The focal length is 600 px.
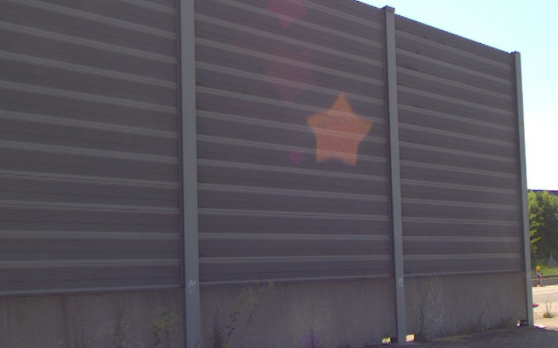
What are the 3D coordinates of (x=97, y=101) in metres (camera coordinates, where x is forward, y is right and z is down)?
(7.70, -2.25, -0.85)

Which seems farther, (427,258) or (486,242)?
(486,242)

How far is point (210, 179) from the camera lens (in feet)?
27.9

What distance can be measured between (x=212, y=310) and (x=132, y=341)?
3.86ft

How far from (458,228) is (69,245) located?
7321 millimetres

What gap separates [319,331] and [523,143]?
6745 mm

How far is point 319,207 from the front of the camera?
9.56 meters

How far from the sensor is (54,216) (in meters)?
7.17

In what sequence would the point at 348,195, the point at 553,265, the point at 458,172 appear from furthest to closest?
the point at 553,265 > the point at 458,172 > the point at 348,195

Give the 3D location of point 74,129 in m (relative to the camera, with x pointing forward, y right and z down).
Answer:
(7.48, -2.46, -0.51)

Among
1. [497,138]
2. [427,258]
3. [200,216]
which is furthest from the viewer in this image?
[497,138]

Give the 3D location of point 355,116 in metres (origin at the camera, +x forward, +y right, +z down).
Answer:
(10.31, 1.31, -0.93)

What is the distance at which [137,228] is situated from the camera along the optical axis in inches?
306

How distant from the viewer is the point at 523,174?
12.9 metres

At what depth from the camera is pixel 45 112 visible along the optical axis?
7322mm

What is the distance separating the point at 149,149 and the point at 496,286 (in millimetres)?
7618

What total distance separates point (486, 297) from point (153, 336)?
7.05m

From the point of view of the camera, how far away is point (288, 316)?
28.8 feet

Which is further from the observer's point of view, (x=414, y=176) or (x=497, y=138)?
(x=497, y=138)

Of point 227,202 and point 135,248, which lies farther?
point 227,202

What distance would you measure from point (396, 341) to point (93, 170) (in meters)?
5.80

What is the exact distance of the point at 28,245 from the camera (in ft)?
22.9

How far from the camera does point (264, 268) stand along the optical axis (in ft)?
28.7
